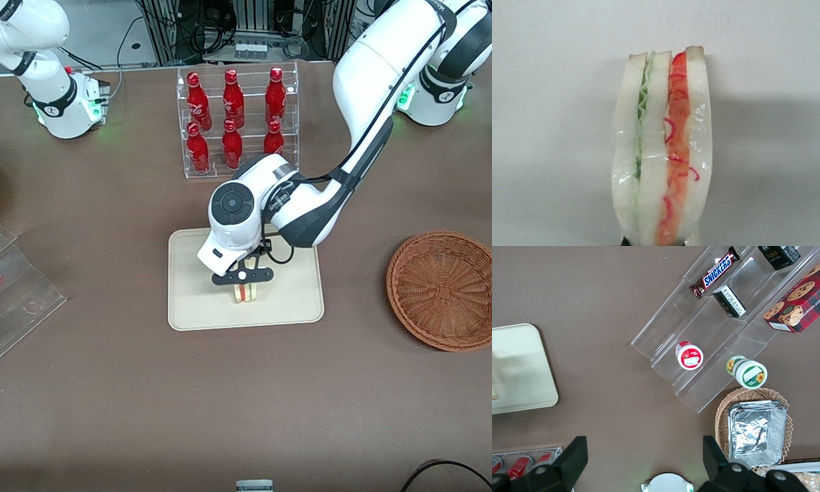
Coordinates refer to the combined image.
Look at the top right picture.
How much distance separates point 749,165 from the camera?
0.230 m

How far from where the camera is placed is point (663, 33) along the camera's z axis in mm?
214

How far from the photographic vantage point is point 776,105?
0.218m

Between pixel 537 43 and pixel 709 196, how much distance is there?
0.169m

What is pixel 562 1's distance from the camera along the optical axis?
8.48 inches

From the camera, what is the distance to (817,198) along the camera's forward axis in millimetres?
231

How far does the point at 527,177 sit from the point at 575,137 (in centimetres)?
5.3

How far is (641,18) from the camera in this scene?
8.39 inches

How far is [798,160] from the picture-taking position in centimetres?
22.6

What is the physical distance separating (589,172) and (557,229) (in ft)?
0.196

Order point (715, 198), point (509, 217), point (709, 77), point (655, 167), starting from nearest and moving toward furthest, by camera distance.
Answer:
point (655, 167)
point (709, 77)
point (715, 198)
point (509, 217)

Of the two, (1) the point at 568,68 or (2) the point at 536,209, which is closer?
(1) the point at 568,68

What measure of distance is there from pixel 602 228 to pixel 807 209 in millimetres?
167

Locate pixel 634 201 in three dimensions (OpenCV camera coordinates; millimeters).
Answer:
(-9, 32, 126)

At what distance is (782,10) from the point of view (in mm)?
203

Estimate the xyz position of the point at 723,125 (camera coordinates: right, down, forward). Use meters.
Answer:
(0.050, 0.002, 0.225)

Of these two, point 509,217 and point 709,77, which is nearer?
point 709,77

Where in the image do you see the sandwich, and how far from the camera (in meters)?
(663, 166), 0.128 meters
